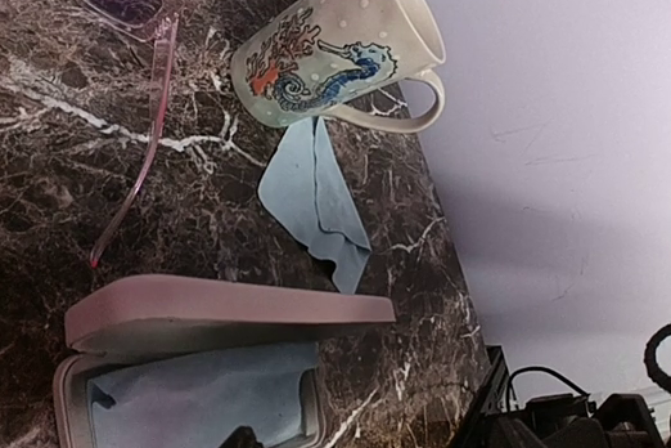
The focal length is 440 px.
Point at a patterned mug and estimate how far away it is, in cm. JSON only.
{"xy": [361, 35], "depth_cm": 25.6}
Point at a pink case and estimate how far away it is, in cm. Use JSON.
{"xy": [144, 318], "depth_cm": 11.4}
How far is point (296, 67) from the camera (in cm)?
27.9
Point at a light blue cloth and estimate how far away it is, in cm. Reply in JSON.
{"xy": [165, 415], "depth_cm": 17.8}
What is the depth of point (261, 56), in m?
0.288
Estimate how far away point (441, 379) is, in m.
0.458
